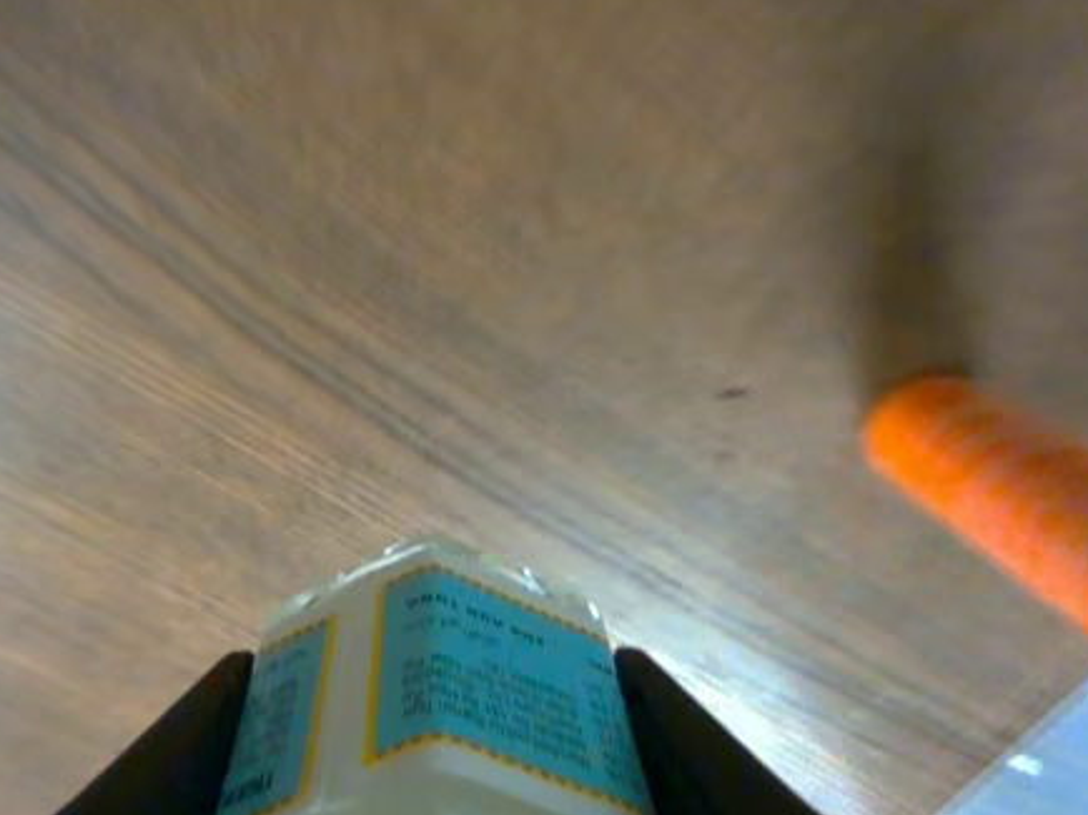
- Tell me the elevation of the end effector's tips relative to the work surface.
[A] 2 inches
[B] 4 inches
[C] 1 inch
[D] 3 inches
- [B]
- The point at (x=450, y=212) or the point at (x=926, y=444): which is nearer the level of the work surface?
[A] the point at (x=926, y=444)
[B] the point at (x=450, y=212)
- [B]
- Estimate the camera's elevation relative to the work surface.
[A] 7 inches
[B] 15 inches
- [A]
